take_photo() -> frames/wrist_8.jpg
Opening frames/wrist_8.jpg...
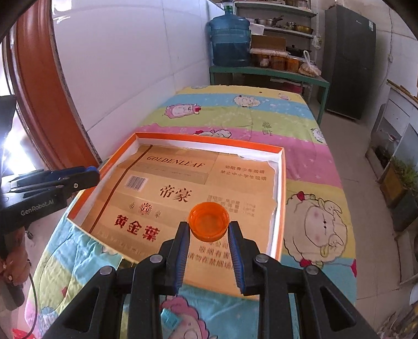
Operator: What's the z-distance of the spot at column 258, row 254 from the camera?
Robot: Approximately 3.0 inches
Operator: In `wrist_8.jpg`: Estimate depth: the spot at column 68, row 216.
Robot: Approximately 7.5 inches
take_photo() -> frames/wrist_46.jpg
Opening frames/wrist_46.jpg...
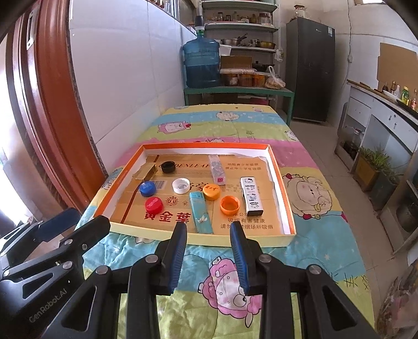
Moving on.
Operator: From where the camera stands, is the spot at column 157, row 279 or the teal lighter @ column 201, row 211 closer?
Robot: The spot at column 157, row 279
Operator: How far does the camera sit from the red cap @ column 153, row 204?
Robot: Approximately 10.1 inches
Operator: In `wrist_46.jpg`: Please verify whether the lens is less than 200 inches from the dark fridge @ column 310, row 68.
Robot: Yes
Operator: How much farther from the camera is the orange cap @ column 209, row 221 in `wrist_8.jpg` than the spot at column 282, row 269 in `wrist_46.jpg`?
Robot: 2.1 inches
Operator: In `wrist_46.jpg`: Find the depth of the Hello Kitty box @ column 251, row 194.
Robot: Approximately 10.4 inches
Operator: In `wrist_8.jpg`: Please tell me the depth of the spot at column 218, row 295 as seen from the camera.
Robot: Approximately 5.6 inches
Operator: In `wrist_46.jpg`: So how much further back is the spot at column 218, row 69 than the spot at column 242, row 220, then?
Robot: Approximately 33.8 inches
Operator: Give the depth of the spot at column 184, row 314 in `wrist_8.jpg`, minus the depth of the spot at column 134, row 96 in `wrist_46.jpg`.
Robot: -14.4 inches
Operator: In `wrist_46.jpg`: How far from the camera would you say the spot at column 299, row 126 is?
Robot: Approximately 73.4 inches
